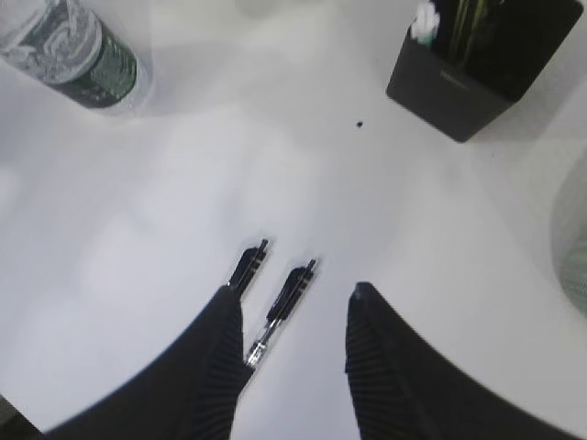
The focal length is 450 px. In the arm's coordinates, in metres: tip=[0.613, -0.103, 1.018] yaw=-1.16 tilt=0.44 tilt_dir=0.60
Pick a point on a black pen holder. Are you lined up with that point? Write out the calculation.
Black pen holder: at (459, 88)
Spot straight below the gripper: (312, 237)
Error right in the picture ≈ 0.091 m
Error up in the picture ≈ 0.094 m
Picture right, in the arm's axes = (cos(yaw), sin(yaw)) = (cos(-1.16), sin(-1.16)) = (0.399, -0.917)
Picture up, in the arm's axes = (-sin(yaw), cos(yaw)) = (0.917, 0.399)
Move = error right × picture right + error up × picture up = 0.091 × (0.399, -0.917) + 0.094 × (0.917, 0.399) = (0.123, -0.046) m
Target = tip + move = (0.613, -0.103) + (0.123, -0.046) = (0.736, -0.149) m
Distance to move = √(0.123² + (-0.046)²) = 0.131 m
Lined up (within 0.02 m)? 0.131 ≥ 0.02, so no
